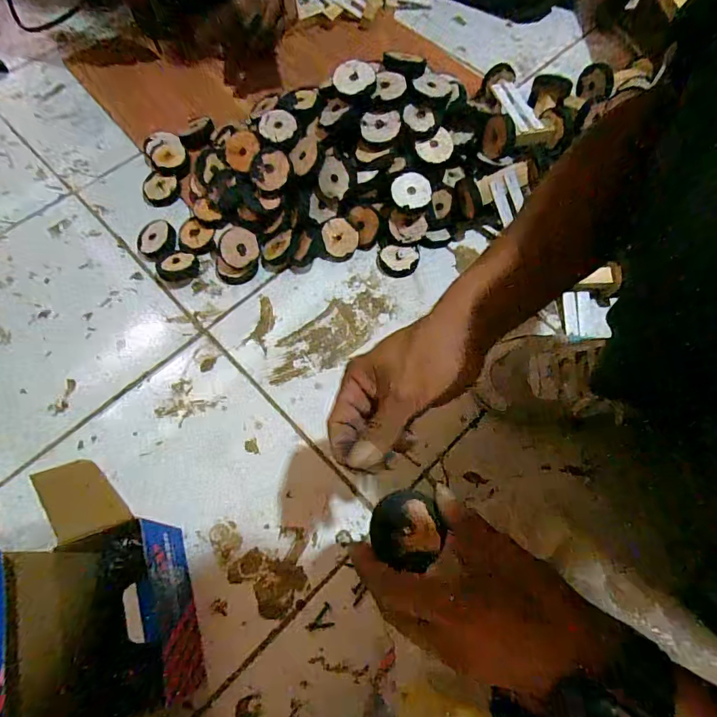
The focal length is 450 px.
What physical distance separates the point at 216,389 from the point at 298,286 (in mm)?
162

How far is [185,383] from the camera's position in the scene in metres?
0.515

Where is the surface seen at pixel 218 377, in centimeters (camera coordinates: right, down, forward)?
(-16.1, 2.2, 51.6)

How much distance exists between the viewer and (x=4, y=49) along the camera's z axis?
760mm

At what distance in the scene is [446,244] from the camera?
1.922 feet

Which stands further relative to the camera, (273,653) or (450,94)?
(450,94)

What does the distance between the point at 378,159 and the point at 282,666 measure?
0.543 m

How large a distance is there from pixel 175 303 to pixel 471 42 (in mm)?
649

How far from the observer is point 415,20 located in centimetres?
77.7

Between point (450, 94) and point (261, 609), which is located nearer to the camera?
point (261, 609)

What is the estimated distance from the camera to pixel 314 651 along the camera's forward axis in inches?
16.07

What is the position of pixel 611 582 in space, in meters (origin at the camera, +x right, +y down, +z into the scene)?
(0.190, 0.169, 0.337)

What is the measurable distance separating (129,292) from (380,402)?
41.6cm

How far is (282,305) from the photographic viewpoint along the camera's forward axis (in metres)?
0.558

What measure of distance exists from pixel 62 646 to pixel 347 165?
52.2 centimetres

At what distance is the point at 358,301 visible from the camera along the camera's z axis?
55.7 centimetres

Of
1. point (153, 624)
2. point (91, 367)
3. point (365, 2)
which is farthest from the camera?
point (365, 2)

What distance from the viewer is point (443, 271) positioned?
572 mm

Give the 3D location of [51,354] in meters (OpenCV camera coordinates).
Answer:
(-0.356, -0.004, 0.520)

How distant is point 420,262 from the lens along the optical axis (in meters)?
0.573

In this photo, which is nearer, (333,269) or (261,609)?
(261,609)

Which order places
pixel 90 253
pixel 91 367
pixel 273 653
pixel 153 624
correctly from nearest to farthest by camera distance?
1. pixel 153 624
2. pixel 273 653
3. pixel 91 367
4. pixel 90 253

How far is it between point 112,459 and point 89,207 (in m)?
0.357
